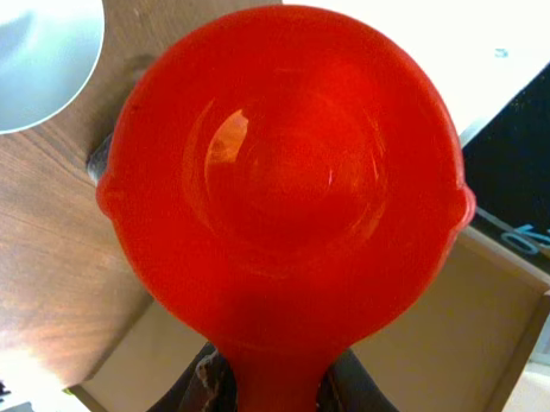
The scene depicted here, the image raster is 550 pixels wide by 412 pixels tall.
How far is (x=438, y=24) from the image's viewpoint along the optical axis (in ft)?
1.632

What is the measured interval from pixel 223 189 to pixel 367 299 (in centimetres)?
3.7

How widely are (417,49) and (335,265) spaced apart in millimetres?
571

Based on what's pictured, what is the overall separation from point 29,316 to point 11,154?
28.3cm

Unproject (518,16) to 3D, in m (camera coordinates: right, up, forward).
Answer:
(0.276, 0.215, 0.424)

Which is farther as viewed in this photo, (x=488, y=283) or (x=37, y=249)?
(x=488, y=283)

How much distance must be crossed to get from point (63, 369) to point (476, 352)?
2.910 ft

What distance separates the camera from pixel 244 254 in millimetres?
81

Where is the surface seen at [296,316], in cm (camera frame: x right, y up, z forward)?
(0.4, -2.1, 7.4)

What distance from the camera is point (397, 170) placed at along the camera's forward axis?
2.77 inches

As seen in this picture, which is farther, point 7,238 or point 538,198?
point 538,198

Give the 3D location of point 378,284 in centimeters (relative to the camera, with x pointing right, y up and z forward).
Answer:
(1.9, -1.4, 7.0)

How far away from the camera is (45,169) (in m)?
0.409

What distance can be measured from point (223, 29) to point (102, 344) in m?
0.907

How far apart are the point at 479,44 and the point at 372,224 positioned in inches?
20.47

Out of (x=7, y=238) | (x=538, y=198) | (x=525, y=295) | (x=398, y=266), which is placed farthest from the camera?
(x=525, y=295)

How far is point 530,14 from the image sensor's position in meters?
0.416

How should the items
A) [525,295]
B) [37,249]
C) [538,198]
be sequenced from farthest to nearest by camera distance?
[525,295] > [538,198] > [37,249]

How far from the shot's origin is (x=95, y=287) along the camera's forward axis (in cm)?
65.6

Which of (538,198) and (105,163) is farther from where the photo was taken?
(538,198)

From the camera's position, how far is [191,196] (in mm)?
79

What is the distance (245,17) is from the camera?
2.69 inches

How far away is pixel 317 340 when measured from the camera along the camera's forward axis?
0.071m
